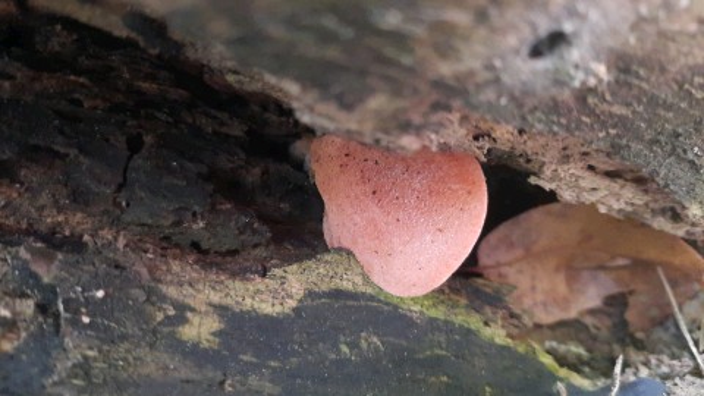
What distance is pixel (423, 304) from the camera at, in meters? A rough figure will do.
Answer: About 0.38 m.
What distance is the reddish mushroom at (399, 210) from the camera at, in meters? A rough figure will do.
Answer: About 0.34 m.
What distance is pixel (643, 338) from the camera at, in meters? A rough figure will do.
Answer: About 0.42 m.
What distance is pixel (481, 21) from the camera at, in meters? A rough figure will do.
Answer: About 0.24 m.
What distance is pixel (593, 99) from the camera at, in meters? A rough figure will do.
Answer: About 0.28 m.
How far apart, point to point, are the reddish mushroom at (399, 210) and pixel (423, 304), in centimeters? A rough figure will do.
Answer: About 5 cm.
